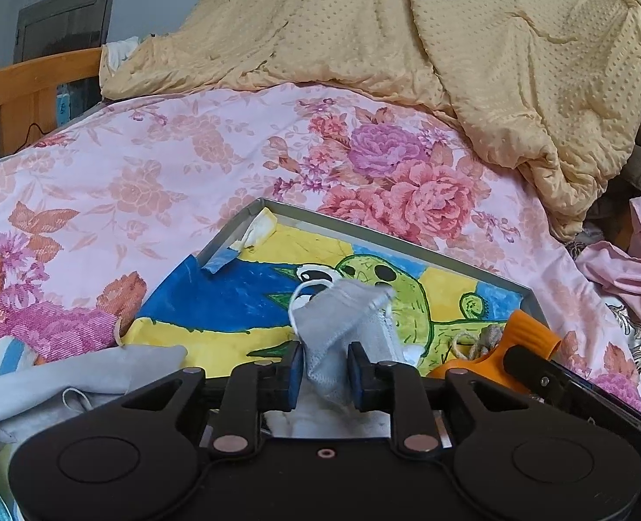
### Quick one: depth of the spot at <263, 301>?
about 27.9 cm

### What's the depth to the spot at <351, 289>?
about 15.7 cm

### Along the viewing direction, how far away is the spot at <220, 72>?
about 52.6 cm

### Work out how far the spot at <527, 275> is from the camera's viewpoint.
about 40.8 cm

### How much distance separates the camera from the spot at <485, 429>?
about 5.9 cm

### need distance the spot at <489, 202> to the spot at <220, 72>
about 53.7 cm

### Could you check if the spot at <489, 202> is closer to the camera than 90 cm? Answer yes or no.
yes

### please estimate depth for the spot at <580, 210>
about 45.1 cm

